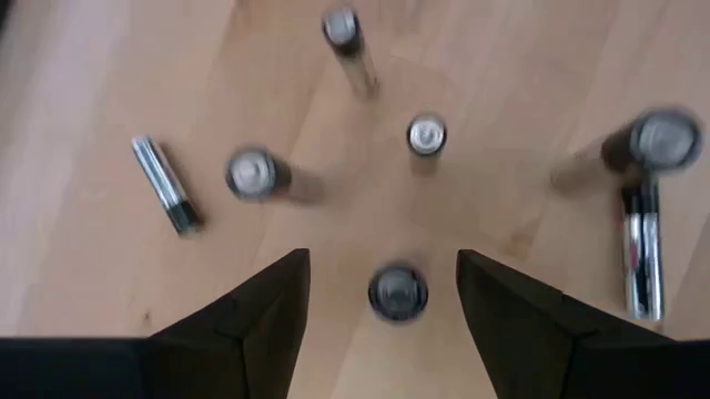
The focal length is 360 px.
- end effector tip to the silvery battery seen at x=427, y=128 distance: 4.4 cm
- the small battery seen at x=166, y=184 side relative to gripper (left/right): left
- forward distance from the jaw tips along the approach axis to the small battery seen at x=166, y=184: 3.8 cm
